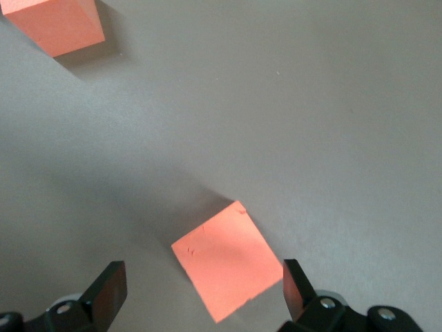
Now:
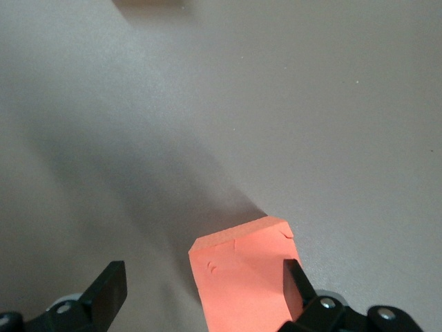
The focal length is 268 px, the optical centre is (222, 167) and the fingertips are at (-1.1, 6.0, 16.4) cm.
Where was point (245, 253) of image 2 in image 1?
[214, 233]
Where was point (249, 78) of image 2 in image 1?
[190, 95]
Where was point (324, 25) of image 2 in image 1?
[239, 34]
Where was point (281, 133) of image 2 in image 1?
[228, 132]
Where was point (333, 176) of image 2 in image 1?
[279, 154]
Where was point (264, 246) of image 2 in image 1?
[228, 225]
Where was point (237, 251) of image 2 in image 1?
[207, 234]
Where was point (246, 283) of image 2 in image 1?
[220, 256]
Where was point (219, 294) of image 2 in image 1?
[203, 270]
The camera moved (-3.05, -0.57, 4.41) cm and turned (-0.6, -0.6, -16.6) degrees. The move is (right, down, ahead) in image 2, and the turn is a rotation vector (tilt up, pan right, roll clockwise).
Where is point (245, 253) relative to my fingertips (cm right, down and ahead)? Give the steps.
Same point in image 1: (214, 233)
Lens distortion: small
Without the rotation = (214, 233) rotated by (0.6, 0.6, 16.6) degrees = (199, 225)
Parallax in x = 199 − 245 = -46 px
Pixels from centre = 199 − 222 = -23 px
Depth = (focal length × move right − pixels from centre × move ahead) ÷ parallax = (268 × (-3.05) − (-23) × 4.41) ÷ (-46) = (-817.4 − (-101.43)) ÷ (-46) = -715.97 ÷ (-46) = 15.6 cm
Right of the camera = (x − centre x) × depth ÷ focal length = (245 − 222) × 15.6 ÷ 268 = 1.3 cm
Down from the camera = (y − centre y) × depth ÷ focal length = (253 − 167) × 15.6 ÷ 268 = 5.0 cm
Offset = (right, down, depth) − fingertips = (1.3, 5.0, 15.6) − (-1.1, 6.0, 16.4) = (2.4, -1.0, -0.8) cm
Between the fingers? maybe
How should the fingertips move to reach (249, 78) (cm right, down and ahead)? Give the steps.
Same point in image 1: (190, 95)
Lens distortion: small
Without the rotation = (190, 95) rotated by (0.6, 0.6, 16.6) degrees = (215, 86)
Parallax in x = 215 − 249 = -34 px
Pixels from centre = 215 − 222 = -7 px
Depth = (focal length × move right − pixels from centre × move ahead) ÷ parallax = (268 × (-3.05) − (-7) × 4.41) ÷ (-34) = (-817.4 − (-30.87)) ÷ (-34) = -786.53 ÷ (-34) = 23.1 cm
Right of the camera = (x − centre x) × depth ÷ focal length = (249 − 222) × 23.1 ÷ 268 = 2.3 cm
Down from the camera = (y − centre y) × depth ÷ focal length = (78 − 167) × 23.1 ÷ 268 = -7.7 cm
Offset = (right, down, depth) − fingertips = (2.3, -7.7, 23.1) − (-1.1, 6.0, 16.4) = (3.4, -13.7, 6.7) cm
Between the fingers? no
